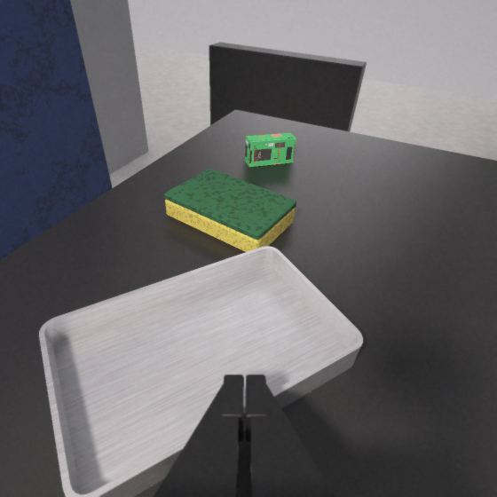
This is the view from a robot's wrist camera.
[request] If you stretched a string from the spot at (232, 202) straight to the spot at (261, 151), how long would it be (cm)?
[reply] 12.8
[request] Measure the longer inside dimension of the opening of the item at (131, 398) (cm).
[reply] 15.7
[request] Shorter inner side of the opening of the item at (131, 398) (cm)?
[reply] 9.8
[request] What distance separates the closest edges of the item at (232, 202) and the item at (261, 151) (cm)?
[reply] 6.8
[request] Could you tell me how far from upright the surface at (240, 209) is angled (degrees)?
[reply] 90
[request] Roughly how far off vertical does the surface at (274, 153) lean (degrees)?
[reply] 0
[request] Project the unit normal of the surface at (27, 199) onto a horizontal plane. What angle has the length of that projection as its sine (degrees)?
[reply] 90
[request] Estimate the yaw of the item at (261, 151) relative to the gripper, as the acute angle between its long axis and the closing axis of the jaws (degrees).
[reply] 18
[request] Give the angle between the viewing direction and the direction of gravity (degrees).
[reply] 51
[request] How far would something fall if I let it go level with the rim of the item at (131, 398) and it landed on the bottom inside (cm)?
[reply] 1.8
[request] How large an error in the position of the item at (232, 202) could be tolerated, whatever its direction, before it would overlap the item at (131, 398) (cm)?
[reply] 1.1
